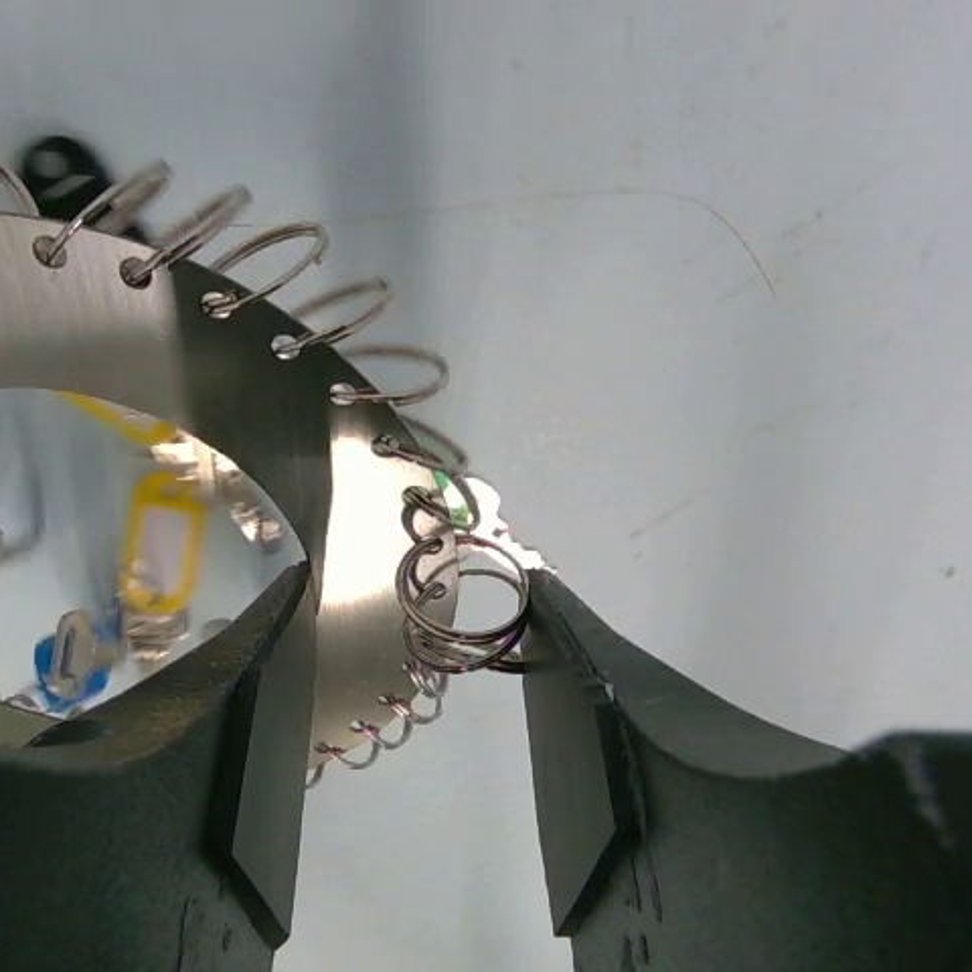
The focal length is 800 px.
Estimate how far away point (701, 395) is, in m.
0.228
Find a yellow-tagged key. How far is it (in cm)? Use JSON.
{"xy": [165, 525], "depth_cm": 23.9}
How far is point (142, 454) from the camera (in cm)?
22.9
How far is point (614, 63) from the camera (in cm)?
18.9
